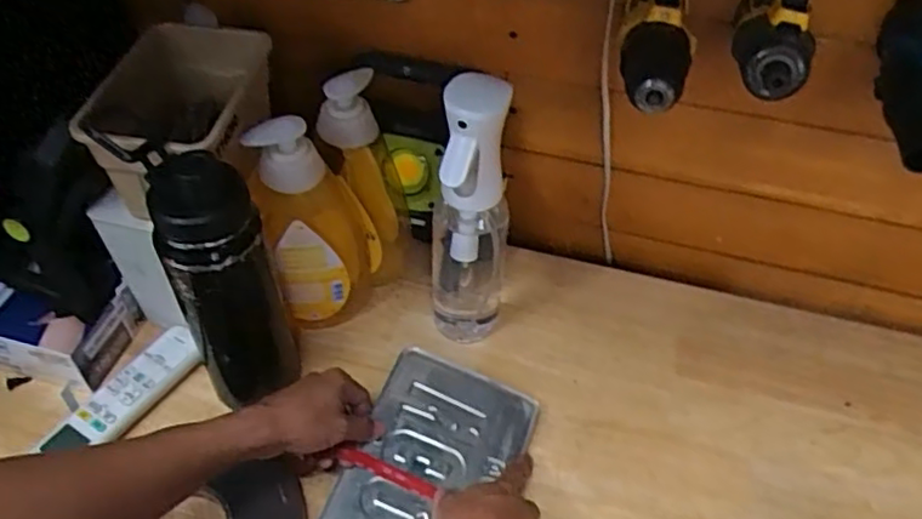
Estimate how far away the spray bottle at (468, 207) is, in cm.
65.3
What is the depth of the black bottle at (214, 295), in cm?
58.3
